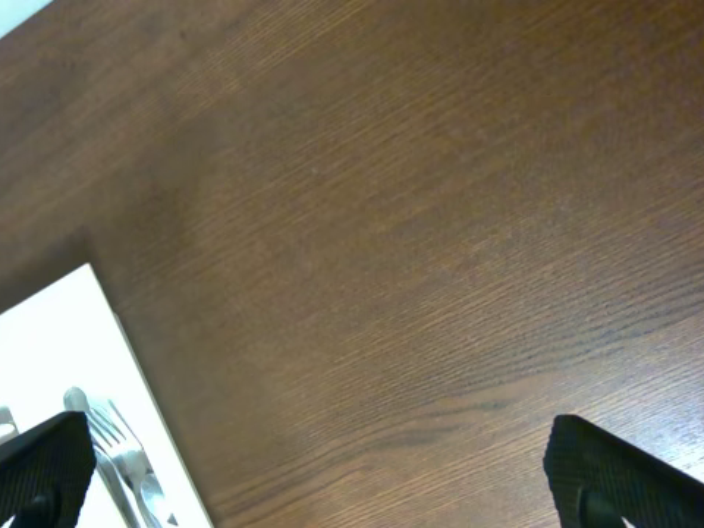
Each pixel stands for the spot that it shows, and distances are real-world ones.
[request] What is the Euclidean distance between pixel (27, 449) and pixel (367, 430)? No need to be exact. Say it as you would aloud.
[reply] Twenty-six centimetres
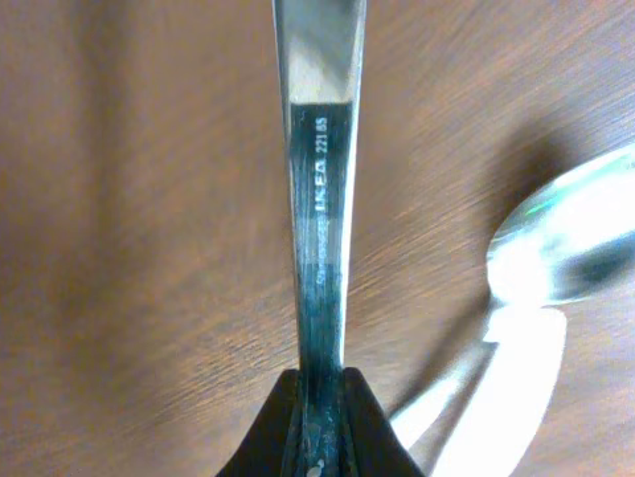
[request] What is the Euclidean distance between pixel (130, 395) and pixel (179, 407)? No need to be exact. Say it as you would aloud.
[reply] Two centimetres
